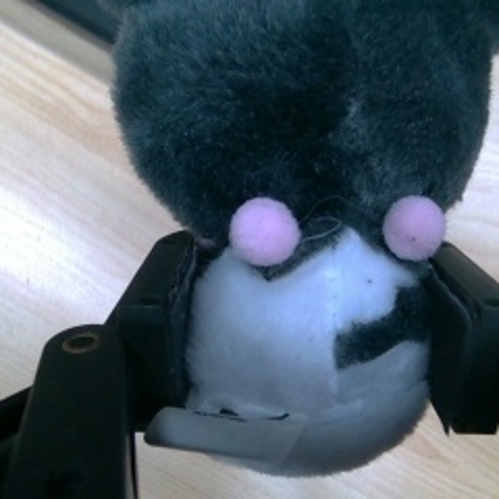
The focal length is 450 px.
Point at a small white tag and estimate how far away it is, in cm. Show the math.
Location: (198, 431)
Edge pixels: (148, 429), (296, 439)
Size in pixels = sqrt((296 - 148)^2 + (439 - 429)^2) = 148 px
Real size: about 2.4 cm
Depth = focal length * real size / size in pixels = 450 * 2.4 / 148 = 7.3 cm
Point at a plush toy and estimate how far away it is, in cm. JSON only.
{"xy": [302, 104], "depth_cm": 7.0}
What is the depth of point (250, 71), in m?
0.069
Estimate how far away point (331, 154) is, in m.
0.073
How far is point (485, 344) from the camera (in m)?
0.074
